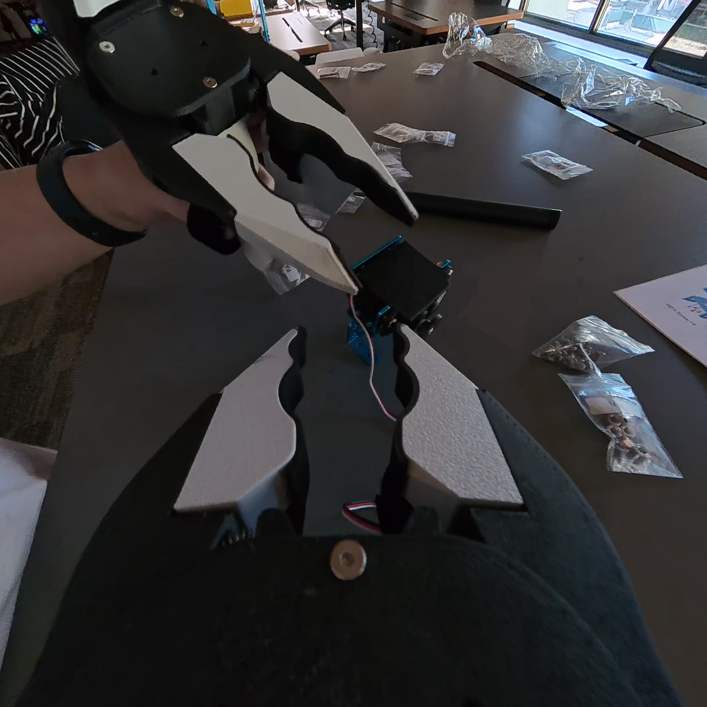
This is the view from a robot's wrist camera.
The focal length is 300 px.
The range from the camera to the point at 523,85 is 48.7 centimeters.
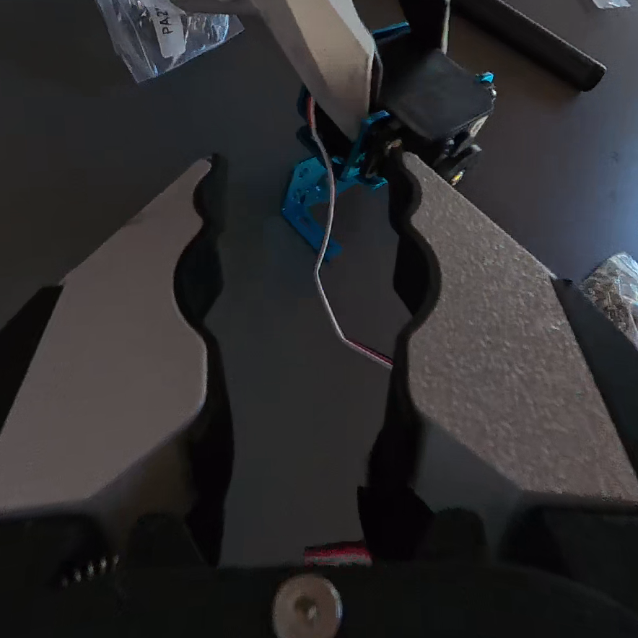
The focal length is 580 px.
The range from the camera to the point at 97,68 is 18.7 centimeters.
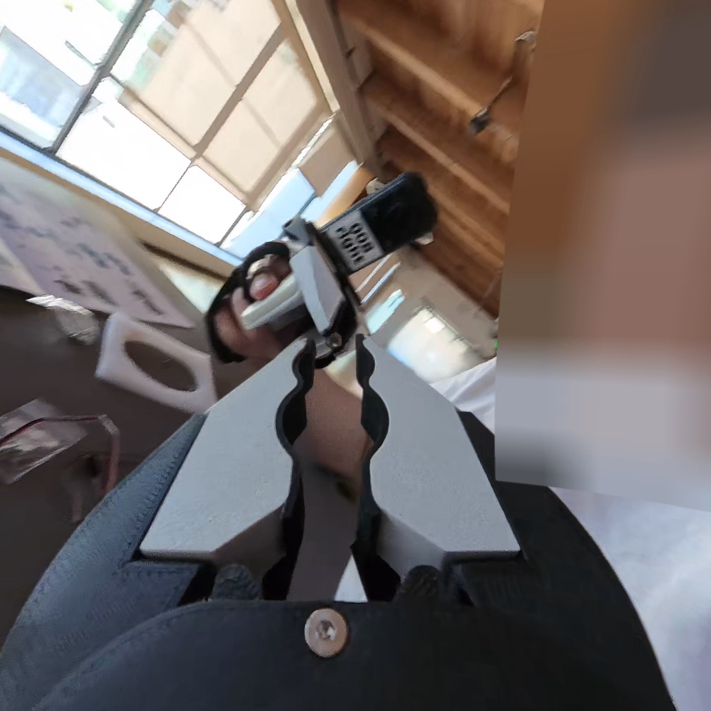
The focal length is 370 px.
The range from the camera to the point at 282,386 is 10.4 centimeters.
